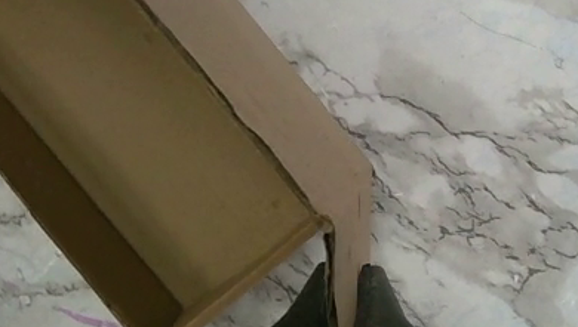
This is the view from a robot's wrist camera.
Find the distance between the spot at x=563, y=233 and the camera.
Looks like 26.0 centimeters.
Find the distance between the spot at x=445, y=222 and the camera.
Looks like 26.3 centimeters.
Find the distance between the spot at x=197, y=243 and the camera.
Looks like 26.6 centimeters.
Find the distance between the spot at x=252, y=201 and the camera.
Looks like 26.3 centimeters.
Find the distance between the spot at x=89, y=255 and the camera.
Looks like 24.6 centimeters.
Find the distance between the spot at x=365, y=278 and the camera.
Looks like 12.7 centimeters.
